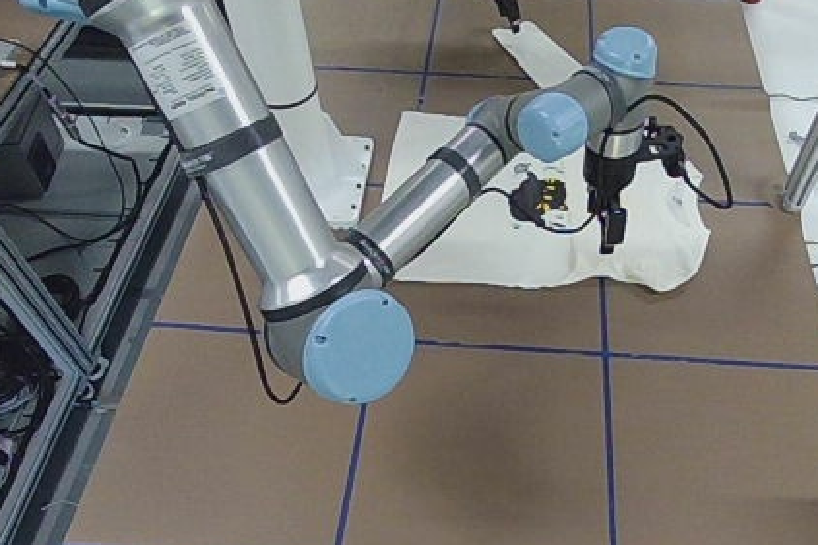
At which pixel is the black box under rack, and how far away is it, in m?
(22, 167), 2.411 m
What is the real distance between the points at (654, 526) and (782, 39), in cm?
157.2
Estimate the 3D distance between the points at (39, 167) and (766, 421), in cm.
249.2
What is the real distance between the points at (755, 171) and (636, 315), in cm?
48.8
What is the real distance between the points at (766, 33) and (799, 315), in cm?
111.4
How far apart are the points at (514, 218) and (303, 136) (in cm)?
43.0
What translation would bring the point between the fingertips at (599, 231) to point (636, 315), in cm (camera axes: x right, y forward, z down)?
9.4, 15.7, 12.0
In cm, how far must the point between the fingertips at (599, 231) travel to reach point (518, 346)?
24.3
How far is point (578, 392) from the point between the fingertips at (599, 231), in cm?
26.5
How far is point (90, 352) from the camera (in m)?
2.132
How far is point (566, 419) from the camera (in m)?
1.157
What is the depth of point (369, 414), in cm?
116.2
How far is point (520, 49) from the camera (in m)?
1.766
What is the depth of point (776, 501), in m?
1.080
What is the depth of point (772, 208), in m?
1.434
